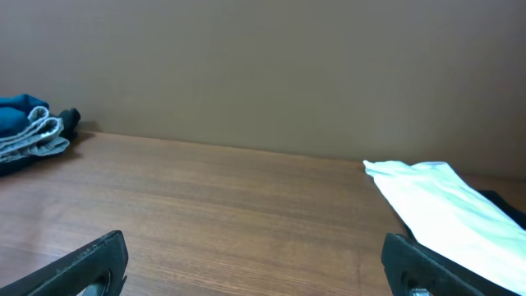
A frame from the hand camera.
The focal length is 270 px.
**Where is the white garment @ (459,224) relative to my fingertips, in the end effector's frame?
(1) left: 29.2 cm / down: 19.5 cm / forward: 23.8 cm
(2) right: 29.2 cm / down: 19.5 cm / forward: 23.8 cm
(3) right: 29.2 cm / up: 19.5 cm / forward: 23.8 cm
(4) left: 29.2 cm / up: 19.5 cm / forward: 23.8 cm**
(2) right: 29.2 cm / down: 19.5 cm / forward: 23.8 cm

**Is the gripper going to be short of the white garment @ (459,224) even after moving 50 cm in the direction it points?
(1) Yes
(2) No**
(2) No

